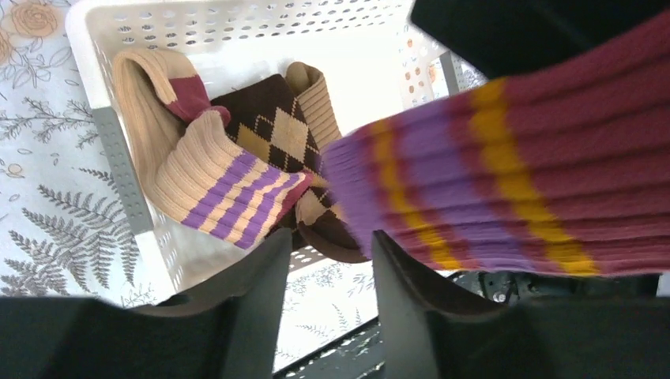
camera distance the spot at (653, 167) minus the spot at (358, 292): -280 mm.
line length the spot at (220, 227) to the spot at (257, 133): 96 mm.
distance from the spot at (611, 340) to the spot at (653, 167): 75 mm.
